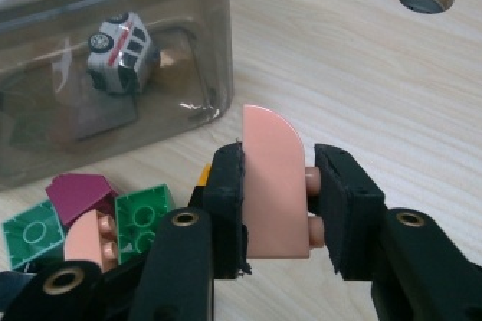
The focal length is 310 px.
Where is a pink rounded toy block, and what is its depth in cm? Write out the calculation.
Location: (81, 192)
Edge pixels: (53, 203), (112, 189)
Size in the image = √((112 - 53)² + (203 - 189)²) = 61 px
True size ≈ 3.4 cm
Distance from the camera = focal length · true size / size in the image = 310 · 3.4 / 61 = 17.3 cm
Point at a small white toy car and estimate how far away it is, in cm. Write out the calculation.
Location: (124, 53)
Edge pixels: (91, 53), (158, 53)
Size in the image = 158 - 91 = 67 px
True size ≈ 3.0 cm
Distance from the camera = focal length · true size / size in the image = 310 · 3.0 / 67 = 13.9 cm
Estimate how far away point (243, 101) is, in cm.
24.4
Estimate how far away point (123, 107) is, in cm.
17.9
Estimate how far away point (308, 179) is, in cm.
9.5
